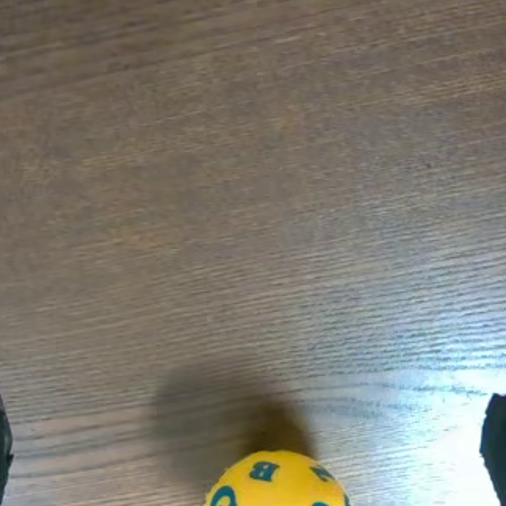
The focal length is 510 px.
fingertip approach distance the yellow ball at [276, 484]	6.4 cm
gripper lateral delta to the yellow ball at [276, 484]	right: 0.9 cm
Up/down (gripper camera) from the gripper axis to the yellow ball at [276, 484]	down
